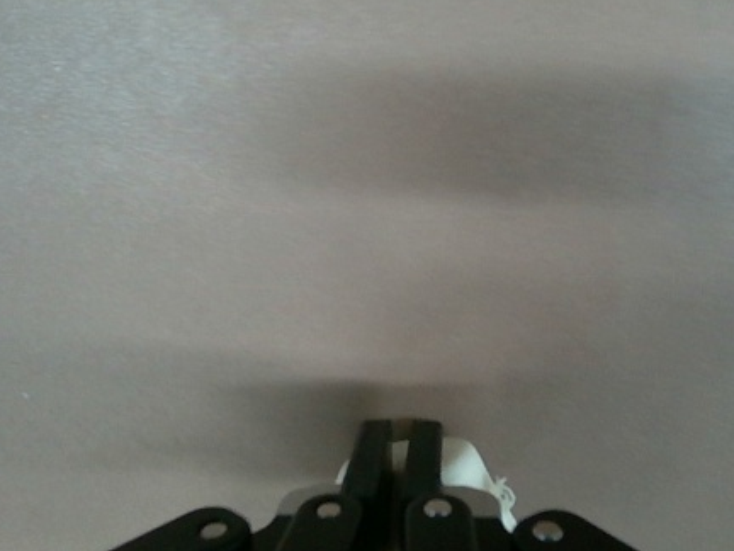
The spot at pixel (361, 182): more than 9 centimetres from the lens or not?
yes
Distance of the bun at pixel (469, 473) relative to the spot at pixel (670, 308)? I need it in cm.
My estimate is 6.8 centimetres.
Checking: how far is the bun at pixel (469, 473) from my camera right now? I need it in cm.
Depth: 16.3 centimetres.
